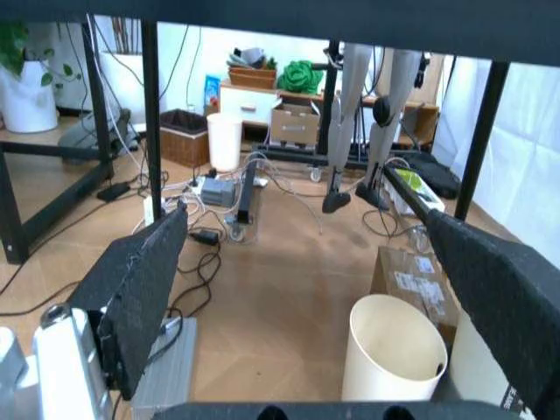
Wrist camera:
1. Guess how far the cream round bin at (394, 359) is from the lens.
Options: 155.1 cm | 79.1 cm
79.1 cm
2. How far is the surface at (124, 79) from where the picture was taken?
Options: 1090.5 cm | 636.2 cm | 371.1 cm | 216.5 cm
216.5 cm
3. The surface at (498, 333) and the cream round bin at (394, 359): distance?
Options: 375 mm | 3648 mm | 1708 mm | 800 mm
800 mm
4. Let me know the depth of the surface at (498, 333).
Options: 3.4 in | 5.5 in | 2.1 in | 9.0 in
3.4 in
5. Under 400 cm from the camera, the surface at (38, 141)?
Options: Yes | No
Yes
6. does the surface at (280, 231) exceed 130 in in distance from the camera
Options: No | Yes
No
